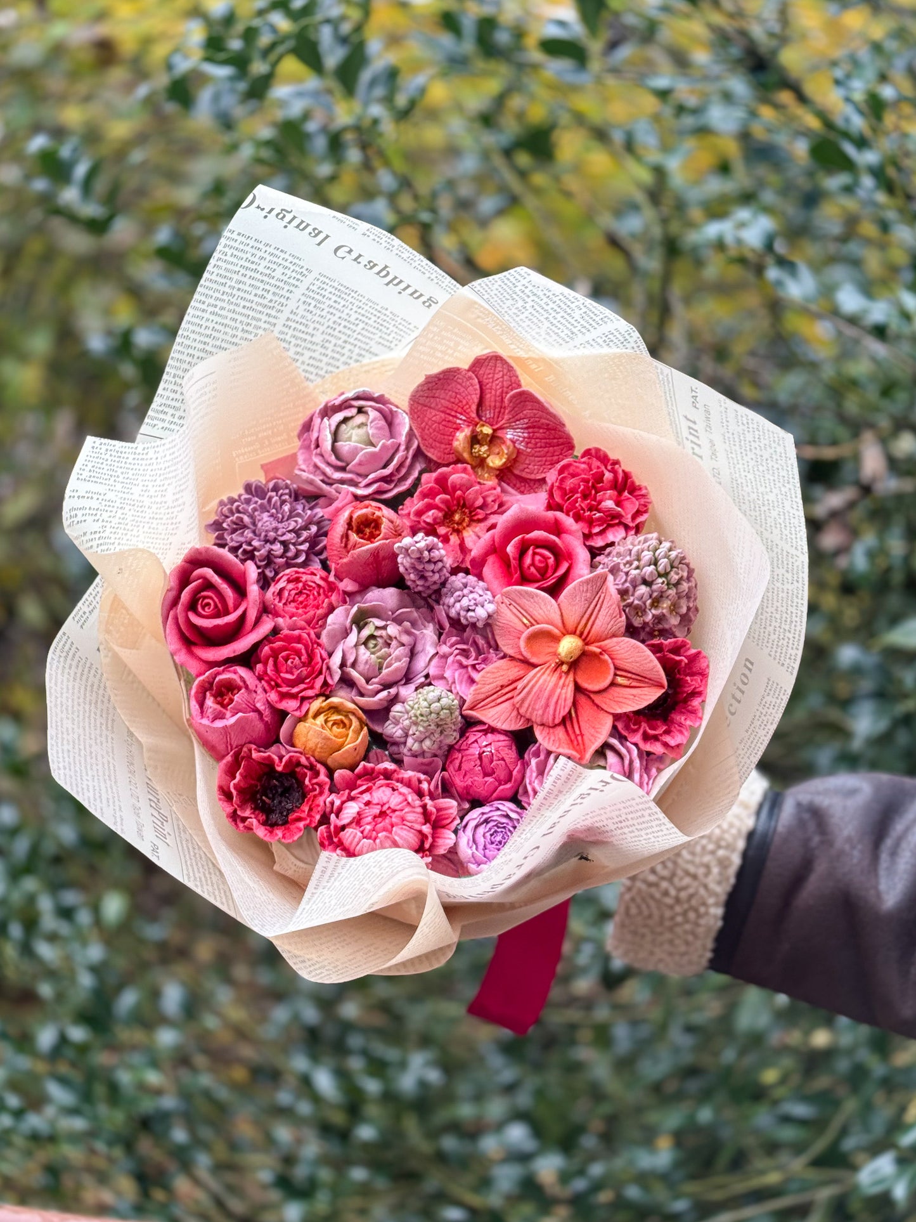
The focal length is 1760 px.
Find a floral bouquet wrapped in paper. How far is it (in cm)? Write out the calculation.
Position in the image: (433, 622)
Opposite edges: (55, 769), (794, 487)
Size in pixels = √((794 − 55)² + (769 − 487)²) = 791 px
Real size ≈ 38.2 cm
Depth = focal length × real size ÷ size in pixels = 1760 × 38.2 ÷ 791 = 85.0 cm
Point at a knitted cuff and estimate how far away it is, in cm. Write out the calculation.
Position in the image: (684, 896)
Opposite edges: (635, 967), (765, 781)
Size in pixels = √((765 − 635)² + (967 − 781)²) = 227 px
Real size ≈ 12.9 cm
Depth = focal length × real size ÷ size in pixels = 1760 × 12.9 ÷ 227 = 100.0 cm
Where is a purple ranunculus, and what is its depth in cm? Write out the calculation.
Position in the image: (380, 649)
Opposite edges: (369, 725), (399, 590)
Size in pixels = √((399 − 369)² + (725 − 590)²) = 138 px
Real size ≈ 6.6 cm
Depth = focal length × real size ÷ size in pixels = 1760 × 6.6 ÷ 138 = 84.2 cm
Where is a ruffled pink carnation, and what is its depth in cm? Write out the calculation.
Position in the image: (386, 813)
Opposite edges: (328, 808), (457, 819)
Size in pixels = √((457 − 328)² + (819 − 808)²) = 129 px
Real size ≈ 6.0 cm
Depth = focal length × real size ÷ size in pixels = 1760 × 6.0 ÷ 129 = 81.9 cm
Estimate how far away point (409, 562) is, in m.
0.839
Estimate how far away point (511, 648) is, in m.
0.835
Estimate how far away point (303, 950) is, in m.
0.817
